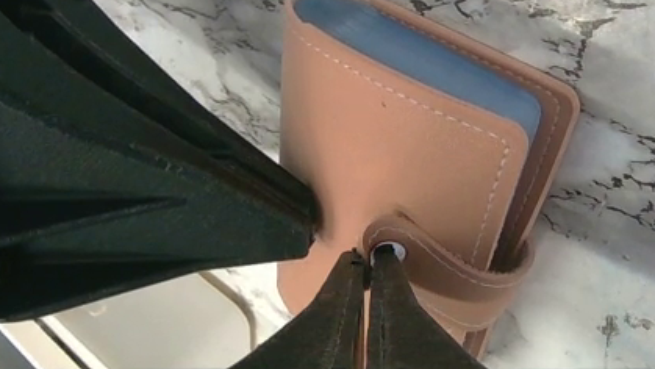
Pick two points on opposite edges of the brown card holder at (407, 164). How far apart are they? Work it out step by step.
Physical size: about 6.9 cm
Opposite edges: (282, 140), (541, 201)
Apparent size = sqrt((541 - 282)^2 + (201 - 140)^2) = 266 px
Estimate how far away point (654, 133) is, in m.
0.126
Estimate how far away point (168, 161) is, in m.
0.132
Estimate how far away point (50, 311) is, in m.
0.142
